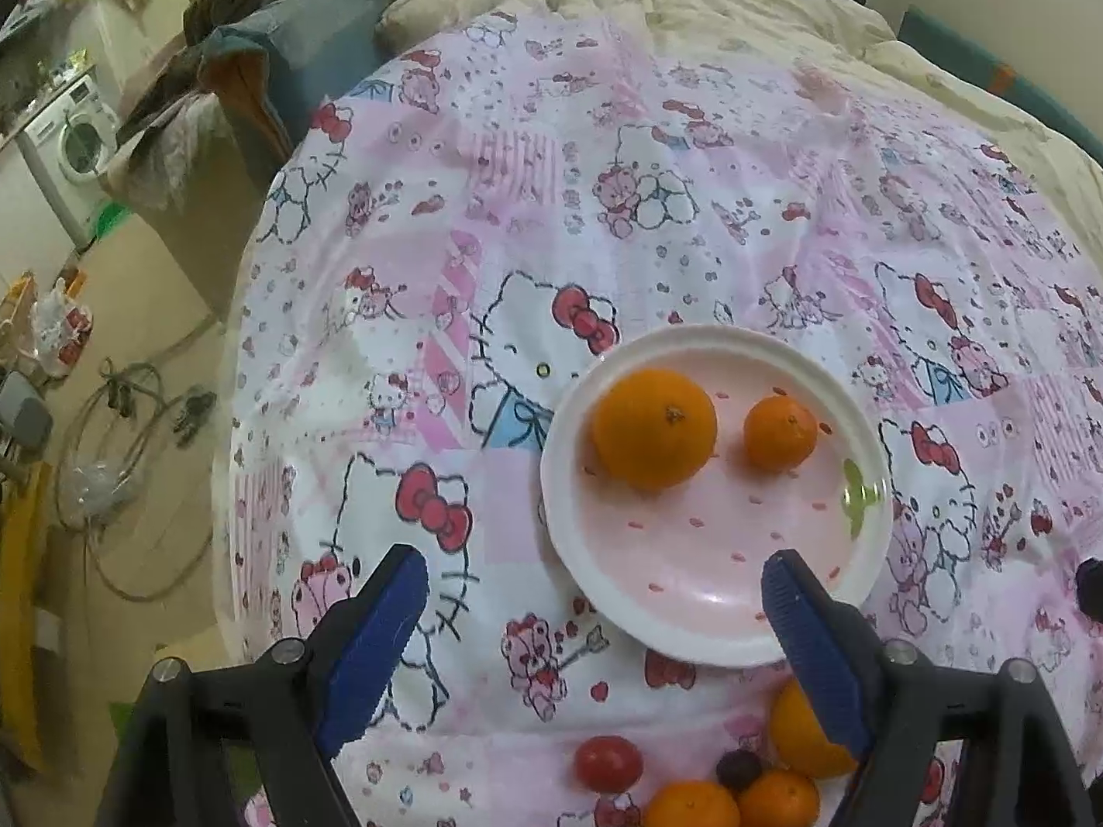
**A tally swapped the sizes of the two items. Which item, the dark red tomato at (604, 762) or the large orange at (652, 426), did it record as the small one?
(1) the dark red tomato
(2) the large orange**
(2) the large orange

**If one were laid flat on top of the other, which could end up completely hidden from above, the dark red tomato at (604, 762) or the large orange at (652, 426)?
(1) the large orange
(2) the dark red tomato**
(2) the dark red tomato

